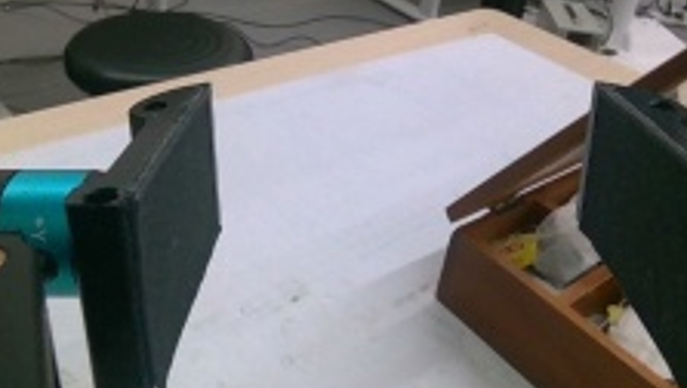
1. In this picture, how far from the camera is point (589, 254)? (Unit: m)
About 0.355 m.
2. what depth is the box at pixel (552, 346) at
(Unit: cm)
About 32.7 cm.
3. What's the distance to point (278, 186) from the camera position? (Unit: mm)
About 455 mm.
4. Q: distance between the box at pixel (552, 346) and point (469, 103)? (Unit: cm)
About 30.2 cm.
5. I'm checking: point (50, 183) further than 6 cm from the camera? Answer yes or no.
Yes.
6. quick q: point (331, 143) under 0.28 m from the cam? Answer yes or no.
No.
